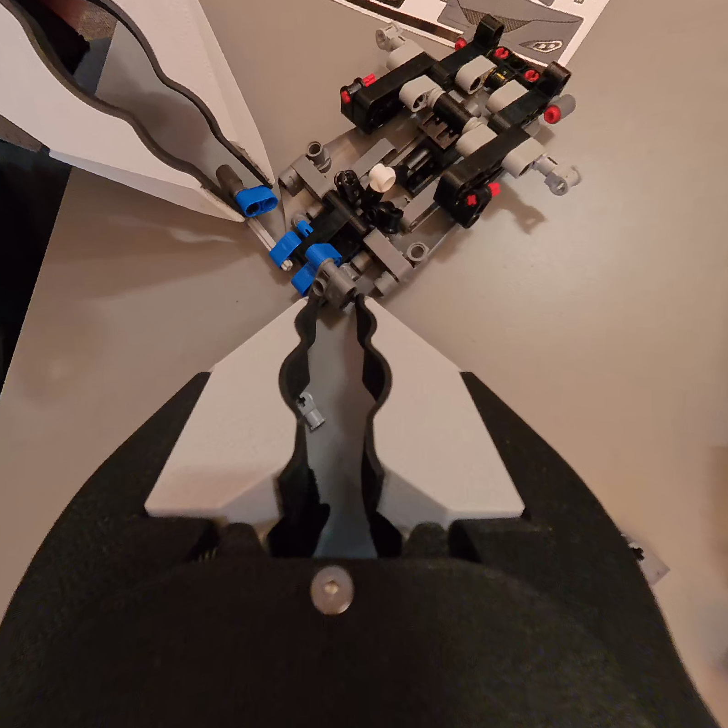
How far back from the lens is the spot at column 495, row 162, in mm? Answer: About 129 millimeters
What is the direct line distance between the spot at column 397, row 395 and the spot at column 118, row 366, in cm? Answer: About 15.3 centimeters
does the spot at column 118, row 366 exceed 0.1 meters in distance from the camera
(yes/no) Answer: Yes
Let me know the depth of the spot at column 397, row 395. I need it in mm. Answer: About 89 millimeters
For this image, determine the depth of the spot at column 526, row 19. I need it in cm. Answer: About 15.4 centimeters
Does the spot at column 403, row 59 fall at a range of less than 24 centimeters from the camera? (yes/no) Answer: Yes
